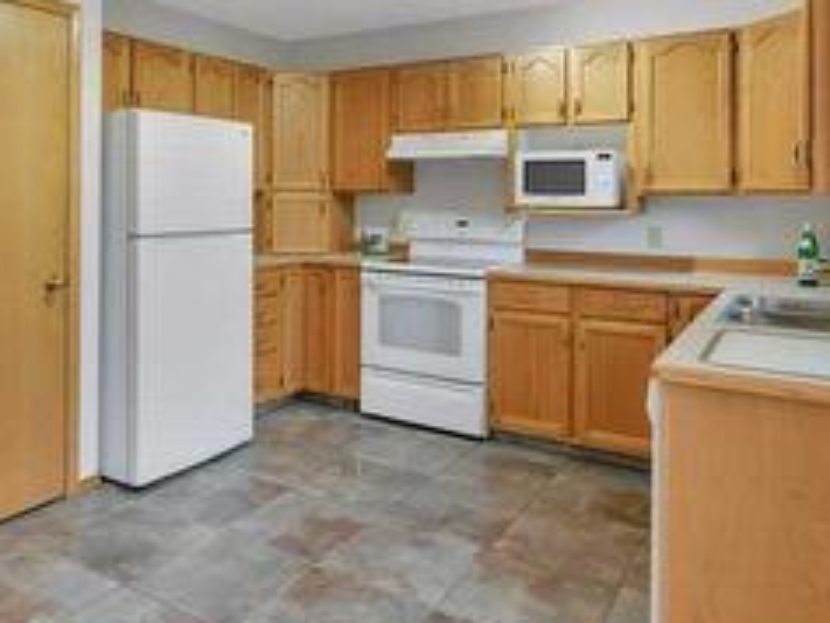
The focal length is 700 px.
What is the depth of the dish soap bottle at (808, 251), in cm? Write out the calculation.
Endpoints: (808, 223), (807, 286)
Actual span ~ 30.1 cm
Apparent span = sqrt((808 - 807)**2 + (286 - 223)**2) = 63 px
Distance = focal length * actual span / apparent span = 700 * 30.1 / 63 = 334.4 cm
